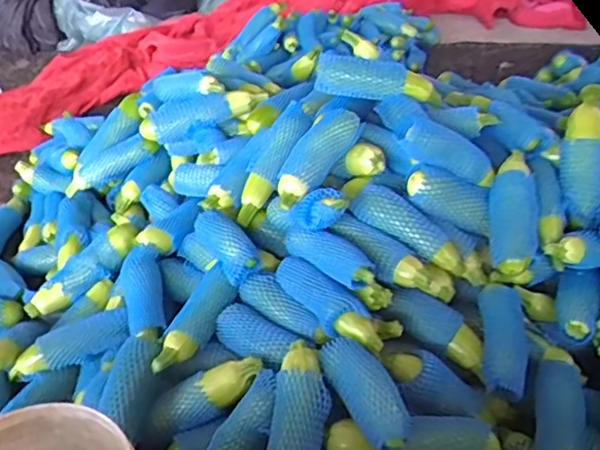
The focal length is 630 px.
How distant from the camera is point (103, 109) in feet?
6.810

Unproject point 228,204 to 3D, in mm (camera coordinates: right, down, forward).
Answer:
(-127, -36, 1115)

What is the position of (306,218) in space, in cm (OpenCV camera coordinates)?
(1.1, -1.1, 99.3)

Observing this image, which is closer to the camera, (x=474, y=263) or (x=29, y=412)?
(x=29, y=412)

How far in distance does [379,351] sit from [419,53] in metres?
1.598

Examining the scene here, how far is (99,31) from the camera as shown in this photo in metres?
2.678

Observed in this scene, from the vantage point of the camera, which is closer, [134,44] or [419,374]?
[419,374]

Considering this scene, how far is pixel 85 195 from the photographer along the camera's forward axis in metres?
1.411

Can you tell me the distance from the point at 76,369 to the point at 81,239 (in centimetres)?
30.7

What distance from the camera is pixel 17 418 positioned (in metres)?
0.771

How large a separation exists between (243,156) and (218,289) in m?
0.299

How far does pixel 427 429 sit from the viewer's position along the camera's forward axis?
81.9cm

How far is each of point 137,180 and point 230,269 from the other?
49.0cm

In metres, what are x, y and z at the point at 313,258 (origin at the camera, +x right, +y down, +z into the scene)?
(0.022, 0.053, 0.978)

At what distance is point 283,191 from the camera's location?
1.031 m

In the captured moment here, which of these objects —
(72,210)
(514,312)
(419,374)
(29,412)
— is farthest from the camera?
(72,210)

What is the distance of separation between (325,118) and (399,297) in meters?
0.336

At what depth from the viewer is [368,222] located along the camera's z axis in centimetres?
100.9

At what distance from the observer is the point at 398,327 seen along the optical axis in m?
0.936

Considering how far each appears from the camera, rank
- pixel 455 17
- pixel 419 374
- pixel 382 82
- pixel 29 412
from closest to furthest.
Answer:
1. pixel 29 412
2. pixel 419 374
3. pixel 382 82
4. pixel 455 17

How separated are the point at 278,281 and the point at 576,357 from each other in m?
0.471

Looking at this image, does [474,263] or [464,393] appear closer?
[464,393]

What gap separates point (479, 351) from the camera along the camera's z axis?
0.950m
